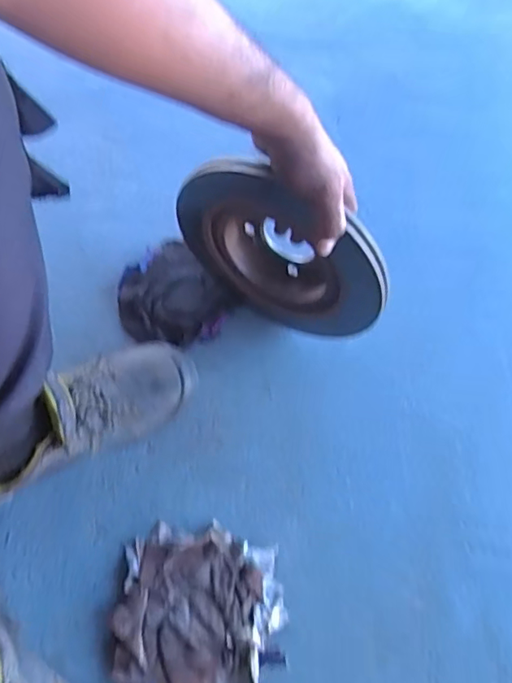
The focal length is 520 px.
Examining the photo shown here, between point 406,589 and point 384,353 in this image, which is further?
point 384,353

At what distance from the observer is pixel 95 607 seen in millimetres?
560

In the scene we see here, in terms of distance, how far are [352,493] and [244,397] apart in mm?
168

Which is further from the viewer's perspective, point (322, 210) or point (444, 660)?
point (444, 660)

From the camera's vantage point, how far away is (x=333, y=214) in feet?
1.47

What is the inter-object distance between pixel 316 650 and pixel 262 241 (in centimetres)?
45.2

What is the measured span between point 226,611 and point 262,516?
4.16 inches

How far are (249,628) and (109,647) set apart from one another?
0.477ft

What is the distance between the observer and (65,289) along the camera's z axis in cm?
68.5

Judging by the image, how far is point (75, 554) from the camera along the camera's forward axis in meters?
0.58

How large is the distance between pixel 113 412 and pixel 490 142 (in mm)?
722

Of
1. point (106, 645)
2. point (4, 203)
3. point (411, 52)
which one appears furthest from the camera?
point (411, 52)

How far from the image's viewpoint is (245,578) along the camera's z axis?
56.2 cm

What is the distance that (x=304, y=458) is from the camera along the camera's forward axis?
63.9 centimetres

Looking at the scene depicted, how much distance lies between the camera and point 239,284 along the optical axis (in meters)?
0.65

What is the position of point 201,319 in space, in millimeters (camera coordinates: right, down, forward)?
(-72, -30, 670)

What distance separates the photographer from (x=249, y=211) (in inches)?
20.93

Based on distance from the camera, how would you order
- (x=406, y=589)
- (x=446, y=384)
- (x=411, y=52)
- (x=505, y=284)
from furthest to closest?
(x=411, y=52), (x=505, y=284), (x=446, y=384), (x=406, y=589)

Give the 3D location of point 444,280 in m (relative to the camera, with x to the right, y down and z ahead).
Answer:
(0.264, -0.087, 0.759)

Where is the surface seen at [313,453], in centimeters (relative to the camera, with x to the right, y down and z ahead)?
(6.7, 13.2, 64.0)

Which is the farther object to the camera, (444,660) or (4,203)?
(444,660)

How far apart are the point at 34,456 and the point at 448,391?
0.49 m

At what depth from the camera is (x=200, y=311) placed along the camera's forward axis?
2.208ft
